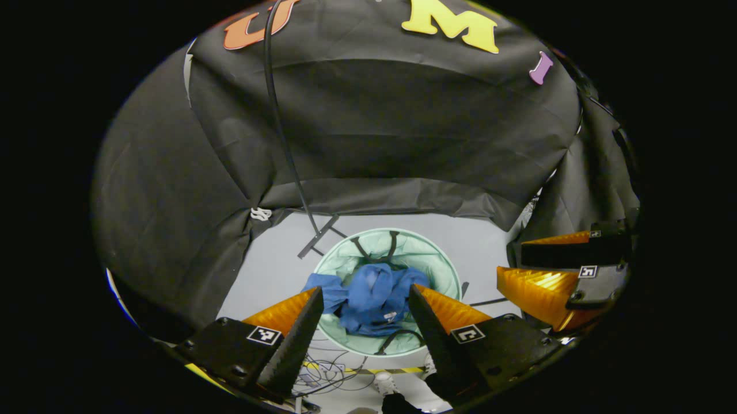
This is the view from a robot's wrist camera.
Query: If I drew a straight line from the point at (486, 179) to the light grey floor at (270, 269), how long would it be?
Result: around 542 millimetres
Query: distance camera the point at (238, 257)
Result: around 367 millimetres
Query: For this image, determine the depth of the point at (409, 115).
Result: around 238 millimetres
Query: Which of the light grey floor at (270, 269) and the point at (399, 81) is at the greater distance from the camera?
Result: the light grey floor at (270, 269)
